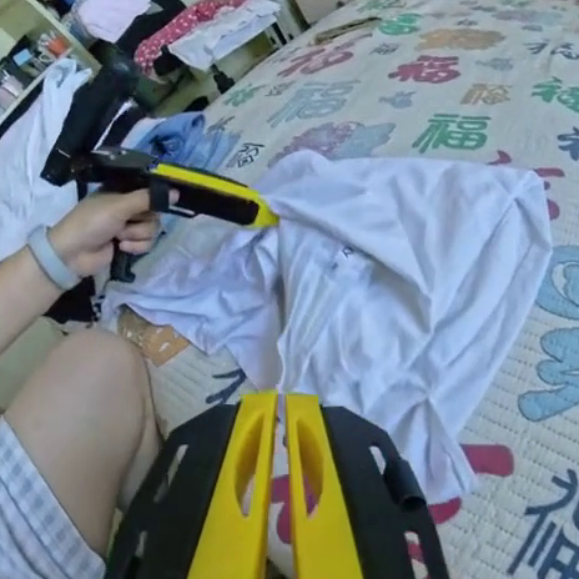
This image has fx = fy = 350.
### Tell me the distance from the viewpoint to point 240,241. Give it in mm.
about 425 mm

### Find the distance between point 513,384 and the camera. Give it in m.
about 0.233 m

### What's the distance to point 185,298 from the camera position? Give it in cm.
about 42.4 cm

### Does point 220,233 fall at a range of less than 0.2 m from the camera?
no

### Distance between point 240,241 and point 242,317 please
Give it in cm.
about 9.9 cm

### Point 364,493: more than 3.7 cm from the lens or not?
yes

